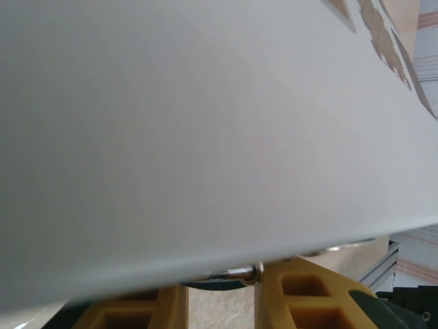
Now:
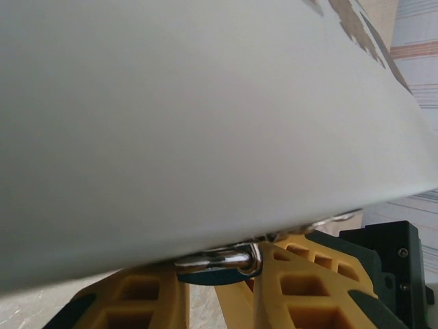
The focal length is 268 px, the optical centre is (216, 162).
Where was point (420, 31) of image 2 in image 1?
out of view
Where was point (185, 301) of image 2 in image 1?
on the gripper
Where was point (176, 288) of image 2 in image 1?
on the gripper
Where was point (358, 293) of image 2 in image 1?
on the gripper
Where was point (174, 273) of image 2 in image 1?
on the gripper
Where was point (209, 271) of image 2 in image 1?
on the gripper
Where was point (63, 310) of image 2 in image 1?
on the gripper
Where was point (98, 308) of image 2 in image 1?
on the gripper
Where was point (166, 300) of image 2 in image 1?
on the gripper
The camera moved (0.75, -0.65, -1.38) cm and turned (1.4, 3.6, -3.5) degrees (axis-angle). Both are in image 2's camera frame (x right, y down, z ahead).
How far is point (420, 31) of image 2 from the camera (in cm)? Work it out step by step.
Same point in image 1: out of view, so can't triangulate
Depth by eye ~ 55.1 cm
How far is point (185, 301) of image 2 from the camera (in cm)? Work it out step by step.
Same point in image 1: it moves with the camera, so can't triangulate
Depth by eye ~ 6.1 cm
